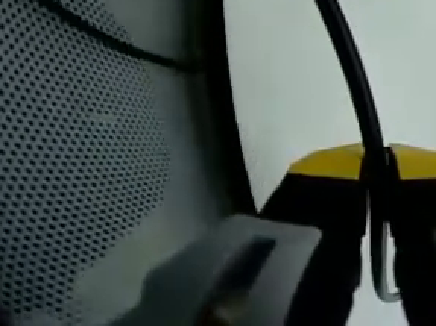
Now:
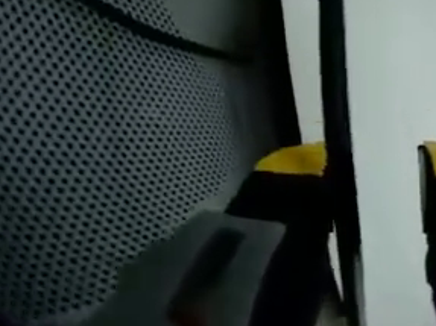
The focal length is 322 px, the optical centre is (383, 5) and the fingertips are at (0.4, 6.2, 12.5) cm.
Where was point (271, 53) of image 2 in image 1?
[210, 63]
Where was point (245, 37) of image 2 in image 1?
[185, 46]
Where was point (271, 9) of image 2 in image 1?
[213, 20]
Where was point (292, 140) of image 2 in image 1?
[233, 147]
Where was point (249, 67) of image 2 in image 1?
[193, 73]
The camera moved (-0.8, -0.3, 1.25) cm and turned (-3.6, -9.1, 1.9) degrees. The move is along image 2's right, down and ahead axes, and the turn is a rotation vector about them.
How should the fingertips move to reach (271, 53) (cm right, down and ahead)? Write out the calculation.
Match in image 1: (210, 63)
Lens distortion: too large to triangulate
Depth ≈ 19.6 cm
Right of the camera ≈ -7.2 cm
Down from the camera ≈ 3.1 cm
Offset = (right, down, depth) − fingertips = (-7.2, 3.1, 19.6) − (0.4, 6.2, 12.5) = (-7.6, -3.1, 7.1) cm
Between the fingers? no
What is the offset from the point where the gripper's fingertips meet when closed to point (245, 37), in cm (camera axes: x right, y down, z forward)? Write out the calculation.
Match in image 1: (185, 46)
Lens distortion: too large to triangulate
Depth ≈ 19.1 cm
Right of the camera ≈ -8.8 cm
Down from the camera ≈ 2.0 cm
Offset = (right, down, depth) − fingertips = (-8.8, 2.0, 19.1) − (0.4, 6.2, 12.5) = (-9.2, -4.2, 6.6) cm
Between the fingers? no
